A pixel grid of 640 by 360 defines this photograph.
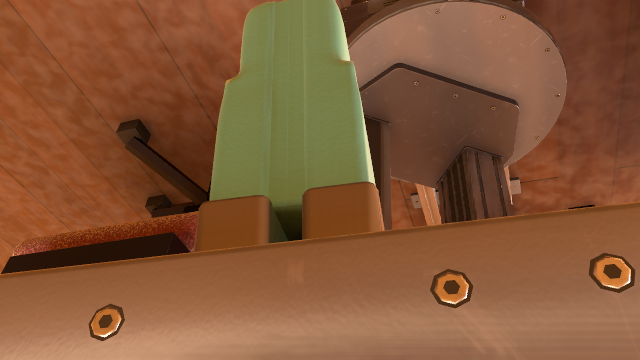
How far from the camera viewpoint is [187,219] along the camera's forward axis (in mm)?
1014

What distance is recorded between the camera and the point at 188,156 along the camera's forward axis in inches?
59.22

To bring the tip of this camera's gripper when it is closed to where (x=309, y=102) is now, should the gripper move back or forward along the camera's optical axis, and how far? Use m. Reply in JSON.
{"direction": "back", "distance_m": 0.035}

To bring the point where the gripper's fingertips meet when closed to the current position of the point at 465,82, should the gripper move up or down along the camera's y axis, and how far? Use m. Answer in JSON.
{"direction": "up", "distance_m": 0.146}

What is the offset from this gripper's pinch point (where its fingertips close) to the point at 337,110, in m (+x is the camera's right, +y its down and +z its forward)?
(0.006, 0.016, -0.037)

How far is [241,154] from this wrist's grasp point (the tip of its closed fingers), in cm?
4.7

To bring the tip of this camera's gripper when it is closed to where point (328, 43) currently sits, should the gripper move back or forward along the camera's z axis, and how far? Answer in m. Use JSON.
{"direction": "back", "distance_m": 0.026}

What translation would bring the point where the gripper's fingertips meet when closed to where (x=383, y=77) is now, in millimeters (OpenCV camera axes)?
(114, -152, 814)

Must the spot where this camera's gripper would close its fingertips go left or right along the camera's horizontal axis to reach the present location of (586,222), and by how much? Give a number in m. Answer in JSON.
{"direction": "right", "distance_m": 0.035}

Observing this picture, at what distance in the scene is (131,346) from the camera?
0.066 meters

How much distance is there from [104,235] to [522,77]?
84.0 cm

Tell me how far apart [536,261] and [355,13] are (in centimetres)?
100.4

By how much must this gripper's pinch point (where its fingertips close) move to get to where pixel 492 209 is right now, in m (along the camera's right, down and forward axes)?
(0.311, 0.080, 0.830)

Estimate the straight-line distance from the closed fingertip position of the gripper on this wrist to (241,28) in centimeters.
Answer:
111.3

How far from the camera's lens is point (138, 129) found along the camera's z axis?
139.7cm

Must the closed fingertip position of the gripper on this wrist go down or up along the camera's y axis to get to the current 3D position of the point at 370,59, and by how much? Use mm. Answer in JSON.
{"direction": "up", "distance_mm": 182}

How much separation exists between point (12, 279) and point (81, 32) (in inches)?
51.18

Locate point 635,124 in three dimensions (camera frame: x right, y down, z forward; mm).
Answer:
(766, -135, 1305)

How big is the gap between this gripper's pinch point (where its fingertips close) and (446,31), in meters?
0.814

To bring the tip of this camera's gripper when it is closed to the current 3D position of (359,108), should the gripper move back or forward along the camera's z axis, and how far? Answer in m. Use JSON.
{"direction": "back", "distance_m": 0.037}
